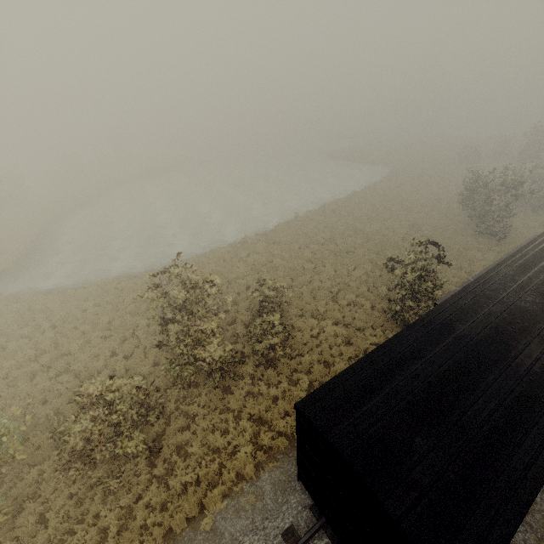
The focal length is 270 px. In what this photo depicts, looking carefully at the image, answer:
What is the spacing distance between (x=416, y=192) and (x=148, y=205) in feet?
114

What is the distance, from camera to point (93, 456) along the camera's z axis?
8.75m

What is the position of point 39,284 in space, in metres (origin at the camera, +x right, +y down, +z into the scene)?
(-18.40, 0.98, 21.53)

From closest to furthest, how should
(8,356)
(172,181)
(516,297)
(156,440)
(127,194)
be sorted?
(516,297) → (156,440) → (8,356) → (127,194) → (172,181)

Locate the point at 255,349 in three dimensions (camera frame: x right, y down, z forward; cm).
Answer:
(-81, 380, 1330)

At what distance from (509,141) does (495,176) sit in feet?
94.7

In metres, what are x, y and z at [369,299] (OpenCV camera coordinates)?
(6.04, 1.72, 16.89)

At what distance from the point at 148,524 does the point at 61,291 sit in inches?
703

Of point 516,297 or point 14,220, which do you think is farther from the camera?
point 14,220

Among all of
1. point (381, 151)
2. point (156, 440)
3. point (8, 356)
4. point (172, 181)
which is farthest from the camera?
point (381, 151)

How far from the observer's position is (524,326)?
6.98 m

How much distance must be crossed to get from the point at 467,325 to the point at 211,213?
99.9 ft

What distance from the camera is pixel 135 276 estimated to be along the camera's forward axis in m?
21.4

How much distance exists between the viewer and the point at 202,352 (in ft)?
36.3

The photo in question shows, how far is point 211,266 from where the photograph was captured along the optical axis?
21234 millimetres

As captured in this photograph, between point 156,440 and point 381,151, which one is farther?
point 381,151

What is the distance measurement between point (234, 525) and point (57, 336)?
1420cm

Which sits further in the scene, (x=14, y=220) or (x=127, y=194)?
(x=127, y=194)
